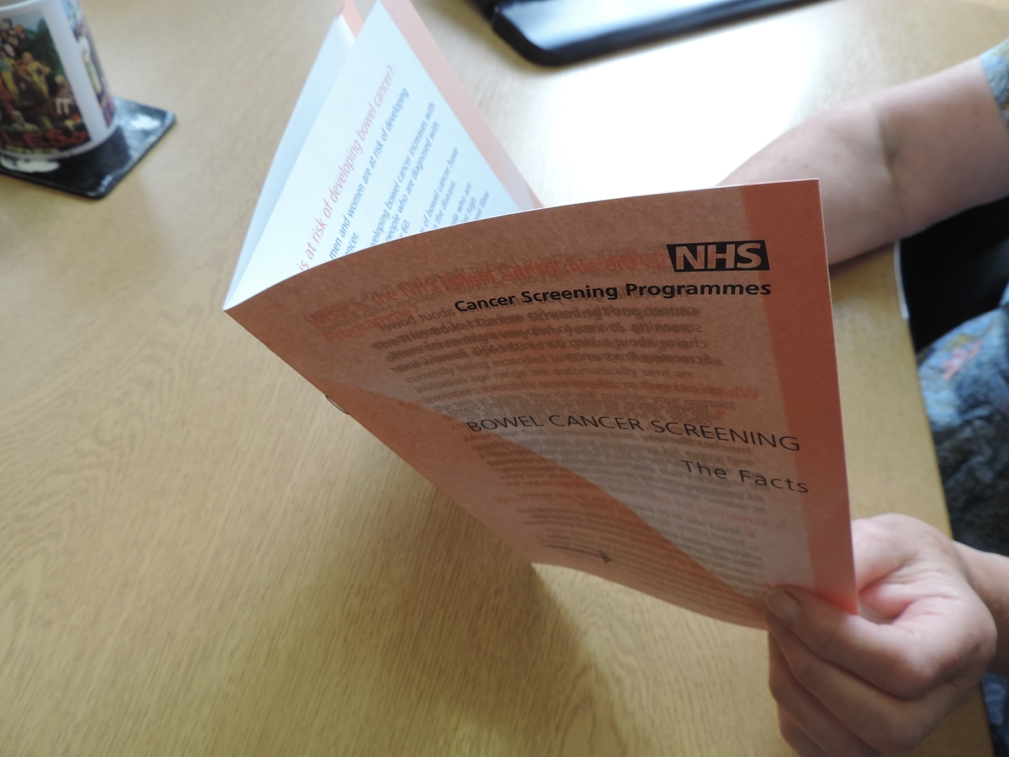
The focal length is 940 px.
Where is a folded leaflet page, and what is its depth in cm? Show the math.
Position in the image: (607, 383)
Edge pixels: (234, 308), (839, 454)
Apparent size = √((839 - 234)² + (454 - 308)²) = 622 px
Physical size ≈ 15.5 cm
Depth = focal length · physical size / apparent size = 940 · 15.5 / 622 = 23.4 cm
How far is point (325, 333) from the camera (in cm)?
23.8
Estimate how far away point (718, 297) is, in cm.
20.6
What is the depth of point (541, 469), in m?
0.273
